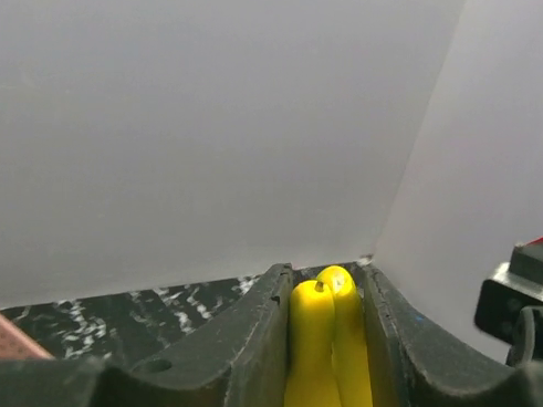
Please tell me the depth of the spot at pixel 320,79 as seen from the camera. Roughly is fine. about 72 centimetres
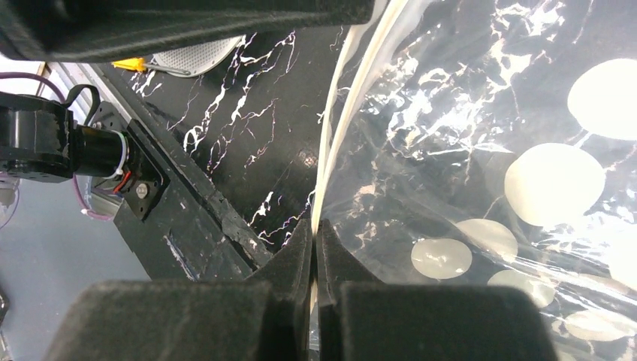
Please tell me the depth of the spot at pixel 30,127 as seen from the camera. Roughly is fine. about 32 centimetres
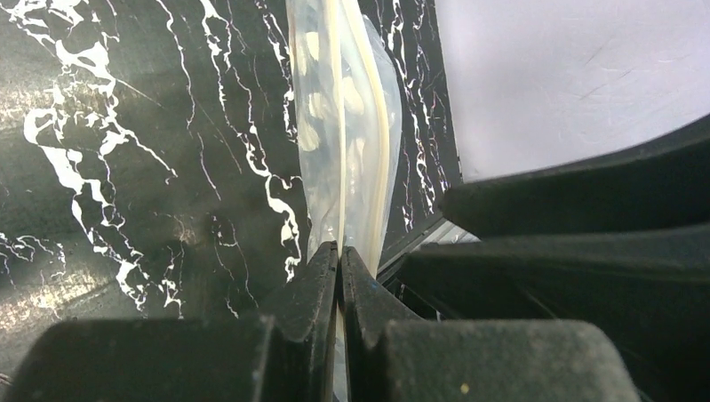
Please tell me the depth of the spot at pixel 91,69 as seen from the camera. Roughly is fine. about 23 centimetres
